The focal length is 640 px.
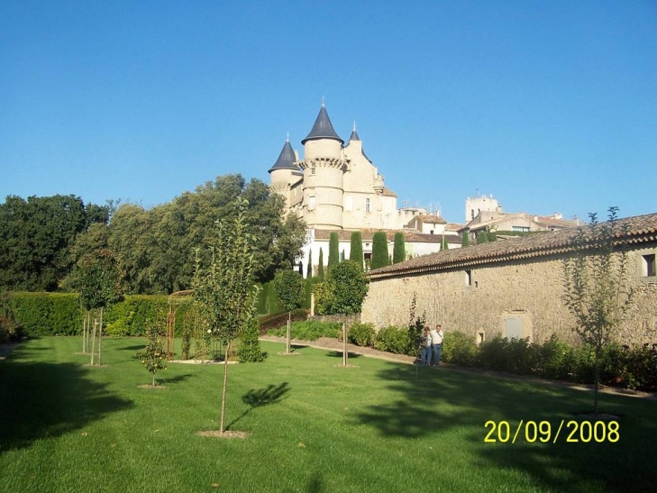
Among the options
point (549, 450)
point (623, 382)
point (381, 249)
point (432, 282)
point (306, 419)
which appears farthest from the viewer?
point (381, 249)

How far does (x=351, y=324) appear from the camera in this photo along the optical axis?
35.1 meters

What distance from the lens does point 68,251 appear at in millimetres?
63044

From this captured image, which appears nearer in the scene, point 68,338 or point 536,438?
point 536,438

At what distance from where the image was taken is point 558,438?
9.48m

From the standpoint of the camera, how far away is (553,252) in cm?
2066

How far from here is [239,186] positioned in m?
53.6

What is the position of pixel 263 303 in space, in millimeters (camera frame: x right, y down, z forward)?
(-6093, 5333, 60433)

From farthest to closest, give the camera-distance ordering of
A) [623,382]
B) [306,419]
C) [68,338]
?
[68,338], [623,382], [306,419]

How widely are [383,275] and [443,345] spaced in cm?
885

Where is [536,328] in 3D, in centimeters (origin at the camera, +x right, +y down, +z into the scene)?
(691, 272, 2136)

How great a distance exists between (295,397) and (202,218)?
36.8 metres

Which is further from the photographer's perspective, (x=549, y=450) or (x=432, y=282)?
(x=432, y=282)

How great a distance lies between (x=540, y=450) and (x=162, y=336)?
21.7 meters

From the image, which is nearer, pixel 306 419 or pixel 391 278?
pixel 306 419

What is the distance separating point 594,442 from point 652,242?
1000 centimetres

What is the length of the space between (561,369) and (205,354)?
13.4 metres

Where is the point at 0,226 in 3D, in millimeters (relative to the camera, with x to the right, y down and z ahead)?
(-30687, -1852, 60197)

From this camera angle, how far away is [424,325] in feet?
90.6

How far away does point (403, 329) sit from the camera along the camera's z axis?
28.7 metres

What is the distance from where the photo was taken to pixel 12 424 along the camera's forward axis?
976 cm

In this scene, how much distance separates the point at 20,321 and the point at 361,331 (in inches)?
822

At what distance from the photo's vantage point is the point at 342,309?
23.9 m
